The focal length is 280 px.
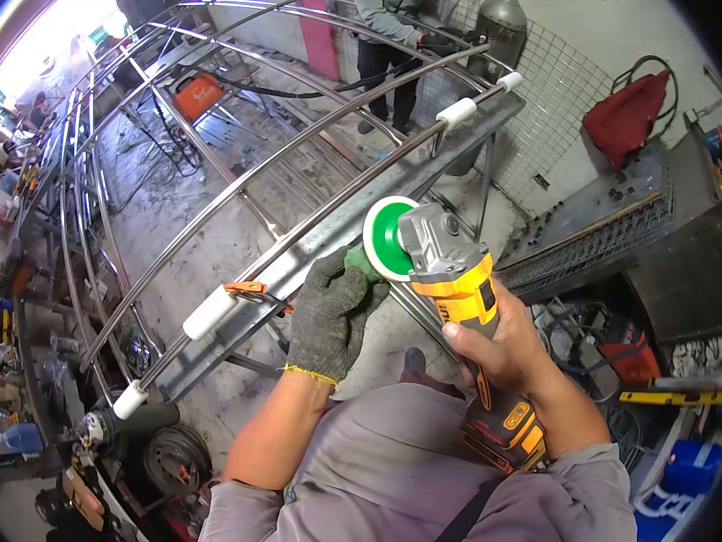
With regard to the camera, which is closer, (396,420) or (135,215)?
(396,420)

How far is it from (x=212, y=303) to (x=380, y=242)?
1.181 feet

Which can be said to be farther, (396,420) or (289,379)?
(396,420)

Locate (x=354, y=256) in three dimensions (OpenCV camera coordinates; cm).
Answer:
(-0.7, -1.5, 29.9)

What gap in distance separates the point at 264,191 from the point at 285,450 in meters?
1.792

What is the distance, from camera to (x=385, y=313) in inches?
62.18

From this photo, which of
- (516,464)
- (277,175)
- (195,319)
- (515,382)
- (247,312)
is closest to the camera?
(515,382)

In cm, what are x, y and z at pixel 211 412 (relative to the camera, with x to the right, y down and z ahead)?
(-91.6, 87.9, 138.3)

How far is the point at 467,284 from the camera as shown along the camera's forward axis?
0.777ft

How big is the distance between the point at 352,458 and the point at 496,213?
190.0cm

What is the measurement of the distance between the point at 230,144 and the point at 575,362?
291.8 centimetres

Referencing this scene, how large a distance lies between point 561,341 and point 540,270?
531 mm

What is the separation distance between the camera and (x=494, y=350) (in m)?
0.227

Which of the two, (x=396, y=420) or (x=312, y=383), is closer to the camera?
(x=312, y=383)

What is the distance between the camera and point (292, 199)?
69.54 inches

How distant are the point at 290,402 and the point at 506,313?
26.1cm

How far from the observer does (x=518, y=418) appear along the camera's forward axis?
26.2 centimetres

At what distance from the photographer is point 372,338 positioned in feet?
5.021

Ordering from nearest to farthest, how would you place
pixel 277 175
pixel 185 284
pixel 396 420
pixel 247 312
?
pixel 396 420 → pixel 247 312 → pixel 185 284 → pixel 277 175

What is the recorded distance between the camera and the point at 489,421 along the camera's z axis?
0.905 ft

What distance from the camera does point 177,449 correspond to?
108.2 cm

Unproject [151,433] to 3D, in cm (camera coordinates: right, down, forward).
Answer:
(-118.0, 92.8, 103.8)

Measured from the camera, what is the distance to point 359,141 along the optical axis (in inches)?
74.12
